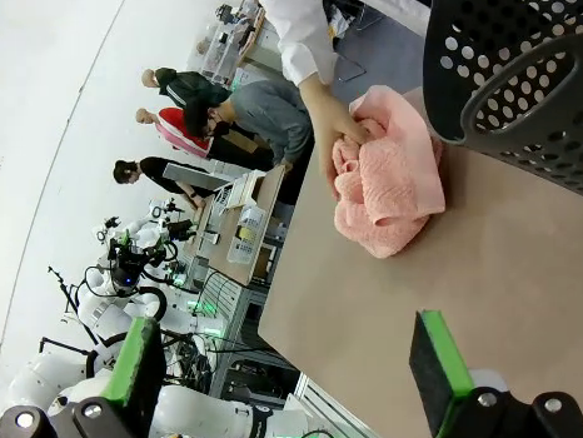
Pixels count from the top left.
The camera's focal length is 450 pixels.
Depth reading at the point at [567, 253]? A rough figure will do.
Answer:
0.4 m
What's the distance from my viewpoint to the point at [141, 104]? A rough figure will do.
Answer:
4.7 m
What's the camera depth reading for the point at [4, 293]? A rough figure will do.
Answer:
4.2 m
